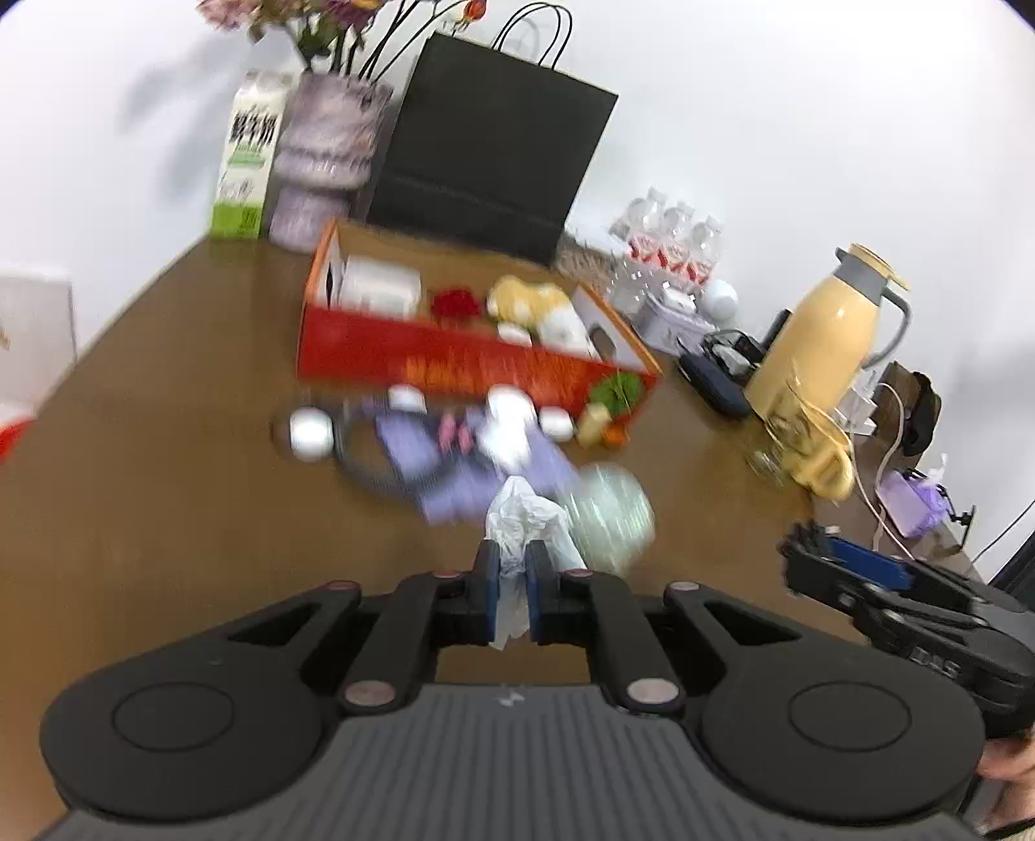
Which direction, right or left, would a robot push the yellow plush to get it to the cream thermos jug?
right
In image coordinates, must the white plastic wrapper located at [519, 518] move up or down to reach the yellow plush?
up
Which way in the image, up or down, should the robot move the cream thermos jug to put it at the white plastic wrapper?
down
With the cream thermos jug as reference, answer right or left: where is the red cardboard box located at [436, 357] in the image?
left
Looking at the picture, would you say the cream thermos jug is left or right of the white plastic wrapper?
right
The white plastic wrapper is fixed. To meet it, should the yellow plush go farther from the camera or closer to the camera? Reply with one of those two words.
closer
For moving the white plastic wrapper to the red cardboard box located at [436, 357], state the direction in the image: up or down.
up
